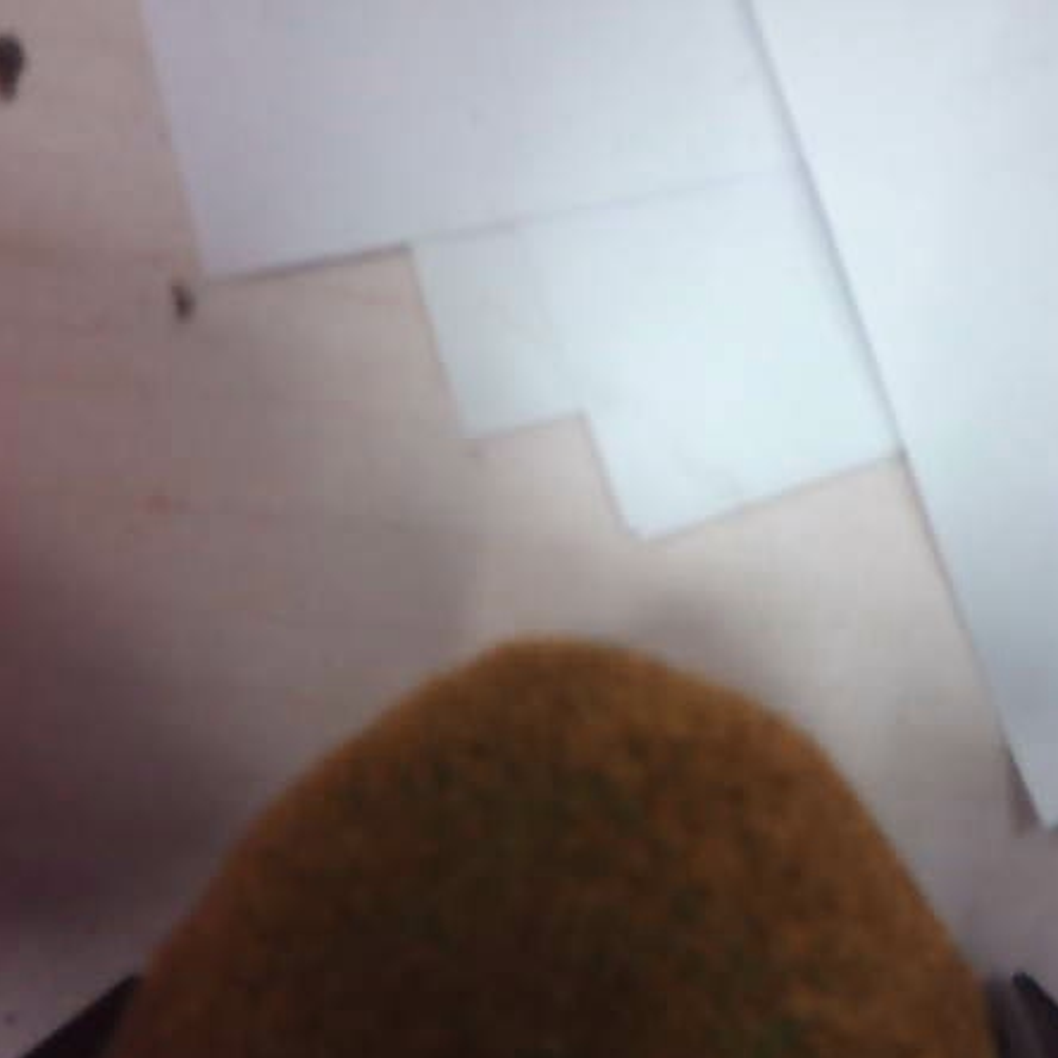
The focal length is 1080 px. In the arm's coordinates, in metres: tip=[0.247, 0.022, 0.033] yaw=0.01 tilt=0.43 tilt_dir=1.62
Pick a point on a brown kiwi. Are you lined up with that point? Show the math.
Brown kiwi: at (546, 906)
Going straight down, the gripper lands at: (579, 990)
Gap right in the image ~ -0.003 m
Gap up in the image ~ 0.008 m
Image right, in the arm's axes = (cos(yaw), sin(yaw)) = (cos(0.01), sin(0.01)) = (1.000, 0.010)
Image up, in the arm's axes = (-sin(yaw), cos(yaw)) = (-0.010, 1.000)
Move = gap right * image right + gap up * image up = -0.003 * (1.000, 0.010) + 0.008 * (-0.010, 1.000) = (-0.003, 0.008) m
New position = tip + move = (0.247, 0.022) + (-0.003, 0.008) = (0.244, 0.030) m
Length of the move = sqrt((-0.003)**2 + 0.008**2) = 0.009 m
Lined up (within 0.02 m)? 0.009 < 0.02, so yes
